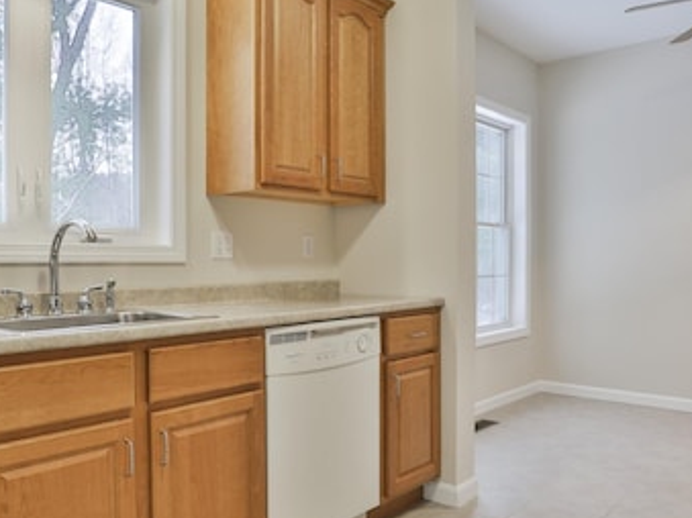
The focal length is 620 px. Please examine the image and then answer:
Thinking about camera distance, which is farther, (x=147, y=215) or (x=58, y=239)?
(x=147, y=215)

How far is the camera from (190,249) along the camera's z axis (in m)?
2.48

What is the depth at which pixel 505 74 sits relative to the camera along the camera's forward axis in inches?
185

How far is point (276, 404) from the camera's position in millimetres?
2021

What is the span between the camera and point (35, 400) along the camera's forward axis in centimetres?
141

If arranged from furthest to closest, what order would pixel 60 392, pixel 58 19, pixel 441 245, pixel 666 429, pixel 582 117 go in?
1. pixel 582 117
2. pixel 666 429
3. pixel 441 245
4. pixel 58 19
5. pixel 60 392

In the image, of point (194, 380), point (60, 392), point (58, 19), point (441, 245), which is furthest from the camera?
point (441, 245)

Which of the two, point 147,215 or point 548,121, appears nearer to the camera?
point 147,215

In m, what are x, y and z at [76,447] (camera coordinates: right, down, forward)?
(-0.67, 0.47, 1.49)

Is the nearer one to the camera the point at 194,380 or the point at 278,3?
the point at 194,380

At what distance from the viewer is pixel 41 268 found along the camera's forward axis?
2006mm

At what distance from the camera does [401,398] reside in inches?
101

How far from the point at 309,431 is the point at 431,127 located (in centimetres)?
148

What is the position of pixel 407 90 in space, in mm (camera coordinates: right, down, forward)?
(276, -784, 2934)

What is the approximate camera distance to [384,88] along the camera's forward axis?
298 cm

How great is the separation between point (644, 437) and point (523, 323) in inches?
51.2

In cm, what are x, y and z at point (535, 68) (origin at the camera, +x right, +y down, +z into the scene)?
(150, -152, 512)

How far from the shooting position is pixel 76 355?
1.49 metres

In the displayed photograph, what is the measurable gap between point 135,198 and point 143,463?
1.16 meters

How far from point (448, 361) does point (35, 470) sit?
183 cm

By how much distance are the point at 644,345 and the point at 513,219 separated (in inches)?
51.5

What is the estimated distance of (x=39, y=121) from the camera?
82.5 inches

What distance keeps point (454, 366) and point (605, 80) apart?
3.10 m
